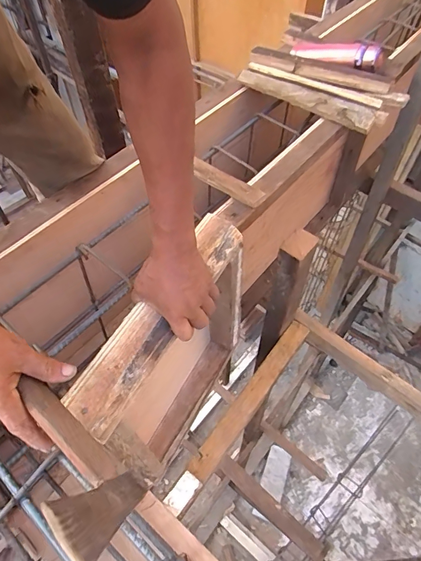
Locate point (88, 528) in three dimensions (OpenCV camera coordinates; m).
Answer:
(-0.100, 0.202, 0.309)

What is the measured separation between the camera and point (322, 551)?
1576mm

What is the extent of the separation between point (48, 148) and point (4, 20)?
169 mm

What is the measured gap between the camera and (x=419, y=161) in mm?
2403

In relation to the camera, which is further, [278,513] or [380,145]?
[278,513]

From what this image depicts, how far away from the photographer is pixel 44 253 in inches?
26.45

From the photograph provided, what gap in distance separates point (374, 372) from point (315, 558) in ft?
3.609

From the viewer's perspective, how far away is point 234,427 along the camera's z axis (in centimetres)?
84.9

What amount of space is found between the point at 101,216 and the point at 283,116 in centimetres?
59.7

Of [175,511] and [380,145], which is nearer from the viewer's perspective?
[175,511]

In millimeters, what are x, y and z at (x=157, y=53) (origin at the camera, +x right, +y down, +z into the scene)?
(-49, -211, 352)

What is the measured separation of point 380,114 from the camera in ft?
2.640

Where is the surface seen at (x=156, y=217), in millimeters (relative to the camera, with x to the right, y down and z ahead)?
(-64, -75, 455)

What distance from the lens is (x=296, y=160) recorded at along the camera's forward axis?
29.78 inches

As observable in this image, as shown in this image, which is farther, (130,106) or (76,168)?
(76,168)

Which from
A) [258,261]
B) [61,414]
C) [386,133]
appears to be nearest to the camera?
[61,414]

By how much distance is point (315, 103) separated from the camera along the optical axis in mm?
835

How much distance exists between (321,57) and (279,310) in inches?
25.85

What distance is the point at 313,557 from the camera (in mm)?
1541

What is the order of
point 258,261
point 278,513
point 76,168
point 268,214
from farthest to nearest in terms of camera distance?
point 278,513
point 258,261
point 268,214
point 76,168

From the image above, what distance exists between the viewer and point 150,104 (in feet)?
1.260

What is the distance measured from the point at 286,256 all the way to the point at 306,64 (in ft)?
1.634

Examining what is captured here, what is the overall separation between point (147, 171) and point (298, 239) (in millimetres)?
397
